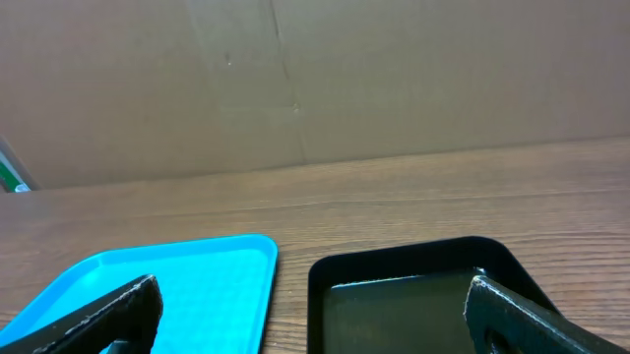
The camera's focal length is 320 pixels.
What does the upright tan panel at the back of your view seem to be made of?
It seems to be made of cardboard.
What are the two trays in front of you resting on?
They are resting on a brown surface with a wood-grain look.
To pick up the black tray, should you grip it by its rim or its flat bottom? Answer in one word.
Rim
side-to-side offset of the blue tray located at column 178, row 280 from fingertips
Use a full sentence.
The side-to-side move that centers the gripper on the blue tray located at column 178, row 280 is 16.8 centimeters to the left.
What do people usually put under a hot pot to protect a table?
A trivet or heat-proof mat
